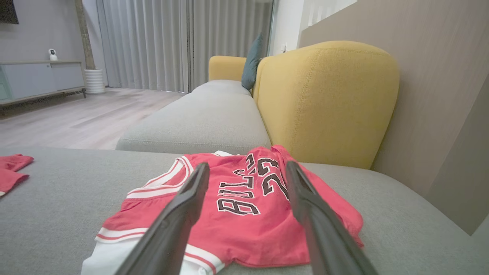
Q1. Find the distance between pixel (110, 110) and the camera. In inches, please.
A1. Depth: 82.9 inches.

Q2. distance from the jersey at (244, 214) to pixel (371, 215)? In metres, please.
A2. I get 0.215 metres.

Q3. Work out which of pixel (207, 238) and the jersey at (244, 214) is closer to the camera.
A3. Pretty sure it's pixel (207, 238).

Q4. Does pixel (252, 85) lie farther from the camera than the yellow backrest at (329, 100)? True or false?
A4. true

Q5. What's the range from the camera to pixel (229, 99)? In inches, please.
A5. I'd estimate 49.7 inches.

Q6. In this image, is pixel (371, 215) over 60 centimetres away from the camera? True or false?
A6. false

